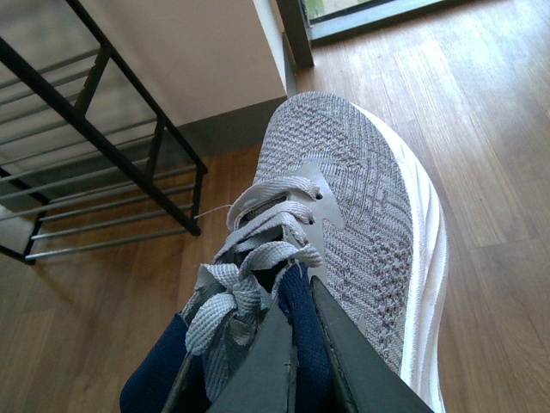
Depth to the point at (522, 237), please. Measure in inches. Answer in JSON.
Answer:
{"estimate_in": 22.5}
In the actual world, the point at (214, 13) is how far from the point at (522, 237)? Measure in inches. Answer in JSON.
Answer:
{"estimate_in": 25.4}
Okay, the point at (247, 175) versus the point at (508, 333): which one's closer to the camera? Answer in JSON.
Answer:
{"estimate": "point at (508, 333)"}
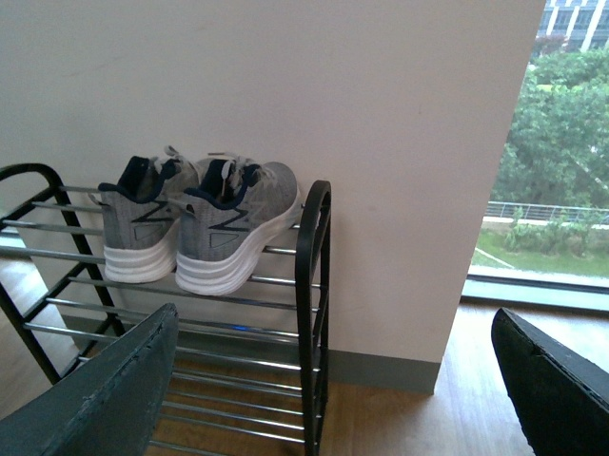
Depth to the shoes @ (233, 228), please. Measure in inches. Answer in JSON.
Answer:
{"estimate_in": 16.3}
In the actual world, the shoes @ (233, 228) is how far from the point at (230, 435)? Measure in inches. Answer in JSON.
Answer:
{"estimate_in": 23.6}
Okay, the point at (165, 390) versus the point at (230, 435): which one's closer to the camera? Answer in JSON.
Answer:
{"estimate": "point at (165, 390)"}
